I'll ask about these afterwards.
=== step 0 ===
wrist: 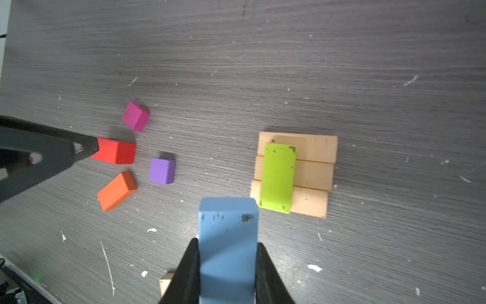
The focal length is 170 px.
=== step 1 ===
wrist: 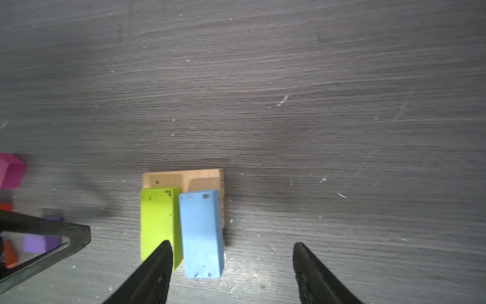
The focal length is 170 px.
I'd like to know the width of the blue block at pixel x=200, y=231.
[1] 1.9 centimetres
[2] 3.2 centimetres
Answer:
2
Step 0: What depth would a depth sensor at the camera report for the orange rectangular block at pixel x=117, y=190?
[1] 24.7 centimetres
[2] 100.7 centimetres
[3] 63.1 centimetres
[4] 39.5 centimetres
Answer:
1
